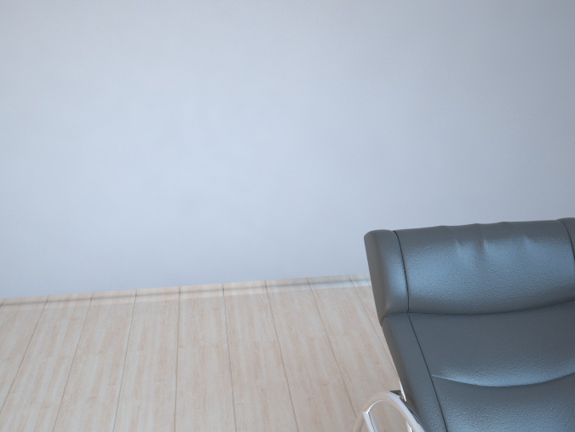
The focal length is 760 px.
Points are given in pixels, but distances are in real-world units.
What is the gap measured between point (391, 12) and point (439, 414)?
7.91 ft

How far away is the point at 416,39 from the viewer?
13.2ft

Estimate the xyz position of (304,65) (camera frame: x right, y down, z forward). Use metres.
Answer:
(0.09, -0.79, 3.99)

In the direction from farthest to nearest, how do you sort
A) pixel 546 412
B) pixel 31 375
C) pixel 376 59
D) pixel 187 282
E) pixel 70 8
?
pixel 187 282 → pixel 376 59 → pixel 70 8 → pixel 31 375 → pixel 546 412

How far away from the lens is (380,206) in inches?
169

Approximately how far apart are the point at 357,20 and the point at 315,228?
45.9 inches

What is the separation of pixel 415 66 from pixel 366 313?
1.34 metres

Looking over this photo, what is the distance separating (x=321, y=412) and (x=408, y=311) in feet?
3.10

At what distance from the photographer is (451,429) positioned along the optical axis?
2.15m

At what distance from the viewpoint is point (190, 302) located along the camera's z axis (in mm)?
4196

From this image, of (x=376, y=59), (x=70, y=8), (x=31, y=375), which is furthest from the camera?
(x=376, y=59)

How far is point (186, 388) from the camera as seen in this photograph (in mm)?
3367

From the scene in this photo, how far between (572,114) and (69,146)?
276 cm

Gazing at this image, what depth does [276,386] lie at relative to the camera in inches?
133

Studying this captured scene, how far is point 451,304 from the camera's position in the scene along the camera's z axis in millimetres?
2434

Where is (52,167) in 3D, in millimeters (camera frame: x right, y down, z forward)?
(-1254, -259, 4003)

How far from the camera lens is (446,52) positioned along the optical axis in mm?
4055

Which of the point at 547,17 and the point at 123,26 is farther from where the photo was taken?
the point at 547,17

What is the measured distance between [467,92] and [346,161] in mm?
754

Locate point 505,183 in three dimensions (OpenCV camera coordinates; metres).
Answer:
(1.25, -0.18, 4.34)

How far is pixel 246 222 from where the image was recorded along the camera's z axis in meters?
4.24

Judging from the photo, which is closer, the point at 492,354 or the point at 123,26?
the point at 492,354

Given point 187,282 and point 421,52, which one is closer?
point 421,52
